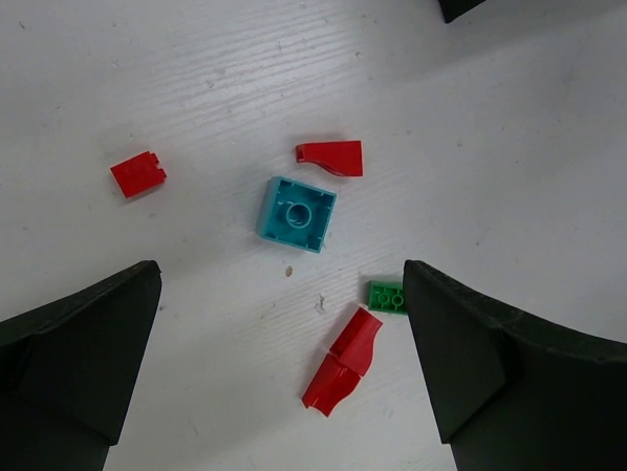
Which way across the photo must the teal square plastic brick seen at (297,213) be dragged so that it reaches the small red brick seen at (137,173)? Answer right or left.
left

right or left: where does the small green brick seen at (386,297) have to go to get to the small red brick seen at (137,173)?
left

In screen terms, is the teal square plastic brick seen at (297,213) up or down from the small green brick seen at (386,297)?
up

Take the small red brick seen at (137,173) as the reference point: in the frame, is the small green brick seen at (386,297) up or down from it?
down

Moving the gripper 100 mm ahead, are its fingertips left short of the teal square plastic brick seen at (297,213)?
No.

